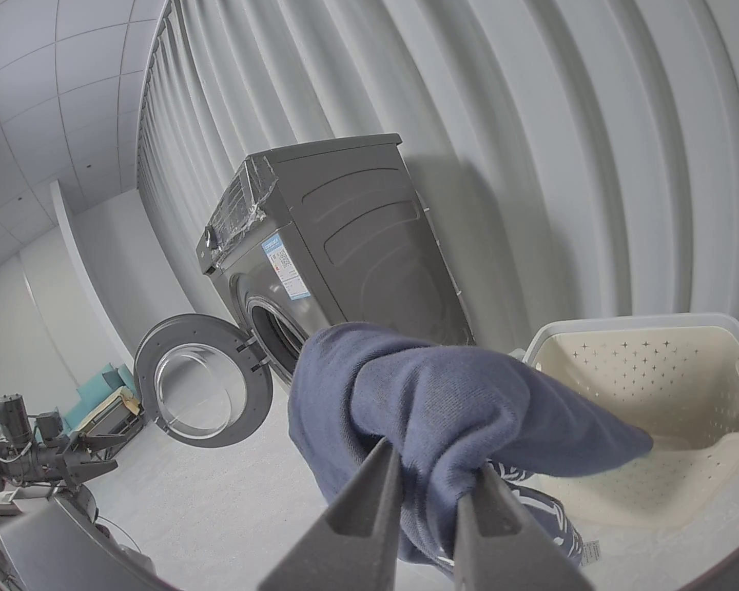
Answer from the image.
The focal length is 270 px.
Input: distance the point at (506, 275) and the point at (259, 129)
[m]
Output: 1.235 m.
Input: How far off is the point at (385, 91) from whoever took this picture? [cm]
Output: 66.5 cm.
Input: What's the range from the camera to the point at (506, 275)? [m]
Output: 0.746 m.
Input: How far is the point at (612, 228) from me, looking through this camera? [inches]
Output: 19.2 in.
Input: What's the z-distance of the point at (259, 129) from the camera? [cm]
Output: 110.1 cm.
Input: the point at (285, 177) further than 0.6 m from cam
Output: No.
